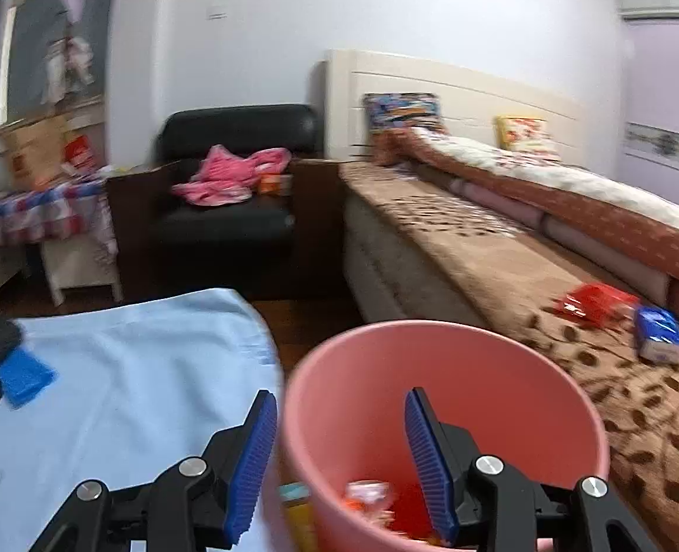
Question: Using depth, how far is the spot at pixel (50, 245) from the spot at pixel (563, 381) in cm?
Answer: 175.4

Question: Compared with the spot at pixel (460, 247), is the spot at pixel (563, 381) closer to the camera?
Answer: Yes

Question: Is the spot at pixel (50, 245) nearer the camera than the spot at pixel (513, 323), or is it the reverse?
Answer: spot at pixel (513, 323)

